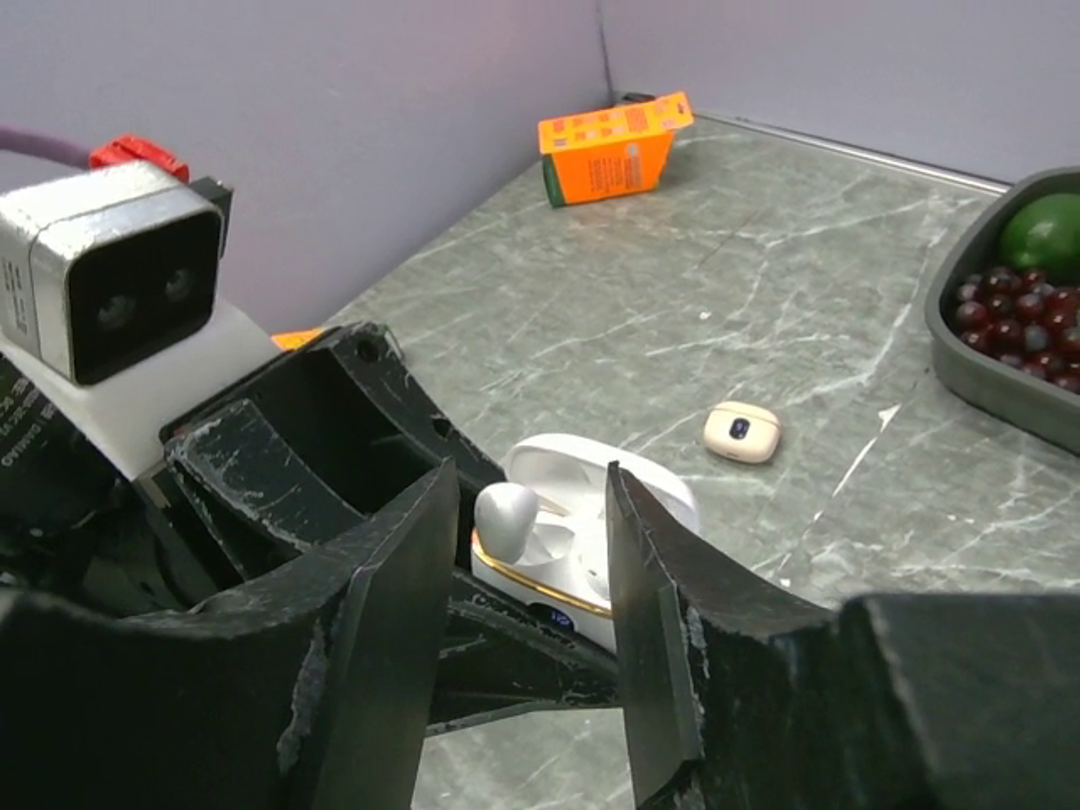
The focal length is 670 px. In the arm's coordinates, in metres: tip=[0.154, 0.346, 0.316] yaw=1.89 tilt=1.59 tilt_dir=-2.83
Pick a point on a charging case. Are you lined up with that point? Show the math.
Charging case: pixel (561, 572)
Going straight down, the gripper lands at: (551, 535)
Gap right in the picture ≈ 0.002 m
Gap up in the picture ≈ -0.011 m
Picture right, in the arm's axes = (cos(yaw), sin(yaw)) = (cos(1.89), sin(1.89)) = (-0.314, 0.949)
Picture up, in the arm's axes = (-sin(yaw), cos(yaw)) = (-0.949, -0.314)
Move = gap right · picture right + gap up · picture up = 0.002 · (-0.314, 0.949) + (-0.011) · (-0.949, -0.314) = (0.010, 0.005) m
New position = tip + move = (0.154, 0.346) + (0.010, 0.005) = (0.164, 0.351) m
Distance to move = √(0.010² + 0.005²) = 0.011 m
Lined up (within 0.02 m)? 0.011 < 0.02, so yes
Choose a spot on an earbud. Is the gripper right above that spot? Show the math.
Earbud: pixel (508, 507)
Going straight down, the gripper lands at: (551, 535)
Gap right in the picture ≈ -0.009 m
Gap up in the picture ≈ 0.002 m
Picture right, in the arm's axes = (cos(yaw), sin(yaw)) = (cos(1.89), sin(1.89)) = (-0.314, 0.949)
Picture up, in the arm's axes = (-sin(yaw), cos(yaw)) = (-0.949, -0.314)
Move = gap right · picture right + gap up · picture up = -0.009 · (-0.314, 0.949) + 0.002 · (-0.949, -0.314) = (0.001, -0.009) m
New position = tip + move = (0.154, 0.346) + (0.001, -0.009) = (0.155, 0.337) m
Distance to move = √(0.001² + (-0.009)²) = 0.009 m
Lined up (within 0.02 m)? 0.009 < 0.02, so yes
